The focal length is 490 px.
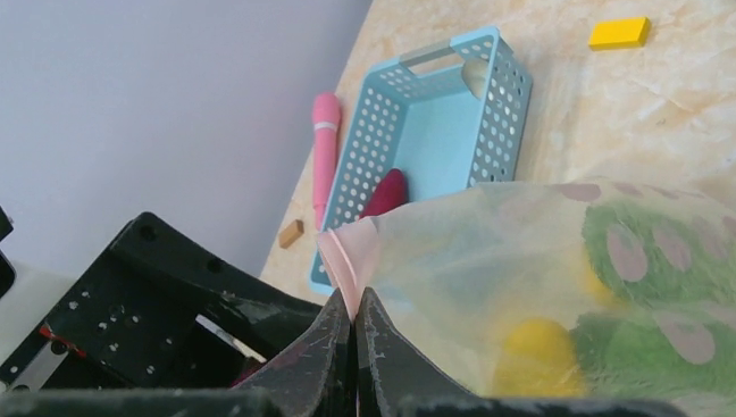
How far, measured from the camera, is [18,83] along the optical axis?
25.43 inches

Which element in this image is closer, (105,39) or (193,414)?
(193,414)

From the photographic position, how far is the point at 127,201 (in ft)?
2.463

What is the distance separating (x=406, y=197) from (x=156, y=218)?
0.426 metres

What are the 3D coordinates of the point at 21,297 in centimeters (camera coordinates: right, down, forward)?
(-14.0, 3.6, 19.5)

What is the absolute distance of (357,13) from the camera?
0.922 m

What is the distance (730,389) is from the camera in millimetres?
274

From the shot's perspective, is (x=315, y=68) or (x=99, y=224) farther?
(x=315, y=68)

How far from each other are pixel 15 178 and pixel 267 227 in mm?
385

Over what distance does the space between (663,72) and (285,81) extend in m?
0.598

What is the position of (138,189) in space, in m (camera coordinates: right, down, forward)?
(-0.355, -0.029, 0.756)

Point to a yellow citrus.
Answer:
(534,353)

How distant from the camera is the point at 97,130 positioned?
70.8cm

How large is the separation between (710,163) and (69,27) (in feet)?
2.495

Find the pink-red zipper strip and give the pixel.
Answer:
(344,255)

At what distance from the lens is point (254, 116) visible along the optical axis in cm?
84.3

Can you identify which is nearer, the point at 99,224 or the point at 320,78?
the point at 99,224

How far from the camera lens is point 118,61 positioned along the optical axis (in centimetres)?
71.0

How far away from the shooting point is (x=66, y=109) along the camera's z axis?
68.2 cm
